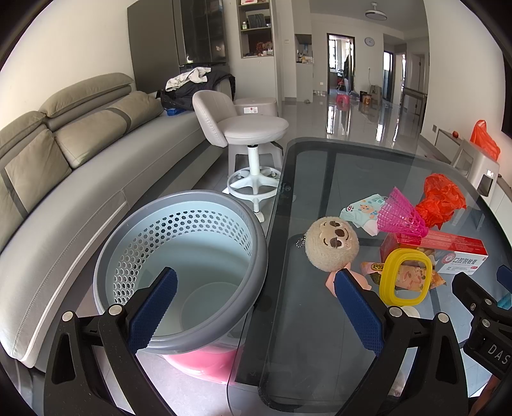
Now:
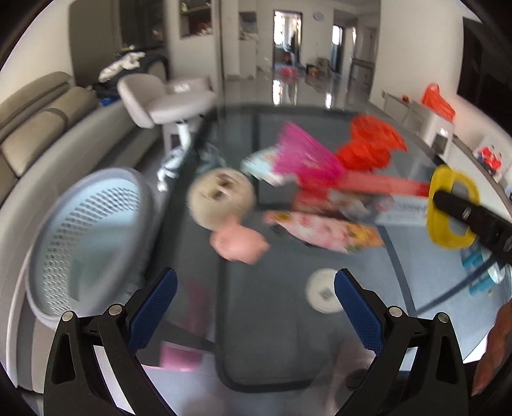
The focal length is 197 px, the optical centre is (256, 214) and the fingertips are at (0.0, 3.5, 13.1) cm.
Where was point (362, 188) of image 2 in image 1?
[436, 246]
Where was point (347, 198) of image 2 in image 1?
[426, 253]
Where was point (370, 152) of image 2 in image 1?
[440, 210]
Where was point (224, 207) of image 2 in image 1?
[340, 253]
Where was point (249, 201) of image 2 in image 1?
[357, 249]
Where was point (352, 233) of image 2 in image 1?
[423, 276]
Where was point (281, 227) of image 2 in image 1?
[378, 273]
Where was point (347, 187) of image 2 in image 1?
[426, 245]
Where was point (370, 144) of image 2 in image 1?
[440, 202]
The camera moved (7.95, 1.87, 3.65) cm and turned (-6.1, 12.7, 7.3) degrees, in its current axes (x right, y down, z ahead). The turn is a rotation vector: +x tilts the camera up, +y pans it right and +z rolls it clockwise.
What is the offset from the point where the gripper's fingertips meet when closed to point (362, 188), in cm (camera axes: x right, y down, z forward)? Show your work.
In image 1: (436, 246)
Lens distortion: too large to triangulate
Estimated depth: about 17.7 cm
Right of the camera: about 10.8 cm
Down from the camera: about -2.6 cm
Offset = (right, down, depth) - fingertips = (10.8, -2.6, 17.7) - (0.0, 3.5, 13.1) = (10.8, -6.1, 4.6) cm
Between the fingers? no
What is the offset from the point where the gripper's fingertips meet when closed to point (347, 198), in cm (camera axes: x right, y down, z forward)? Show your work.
In image 1: (426, 253)
Lens distortion: too large to triangulate
Estimated depth: about 18.2 cm
Right of the camera: about 9.2 cm
Down from the camera: about -1.6 cm
Offset = (right, down, depth) - fingertips = (9.2, -1.6, 18.2) - (0.0, 3.5, 13.1) = (9.2, -5.1, 5.1) cm
Between the fingers? no
